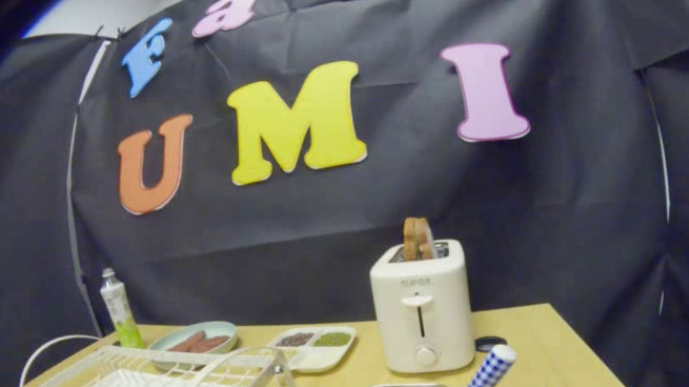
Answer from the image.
**Camera-to-divided tray @ <315, 345> range? (in m)**
0.502

**Can you tell how far the point at <582, 324> is from the camera? (in m)**
0.590

**Estimate how far from the lens the cream toaster @ <422, 305> is. (in m)**
0.349

**Find the distance between the point at <566, 372> and the camera. (in m)**
0.273

**Can you tell how far the point at <266, 294> is from the camera? (in m)**
0.758

**nearer the camera? the point at <221, 271> or the point at <270, 374>**
point at <270, 374>

**How far away does the point at <286, 141> sit from the point where this was shot? (in m)**
0.787

**depth of the point at <277, 198>
(in m)**
0.774

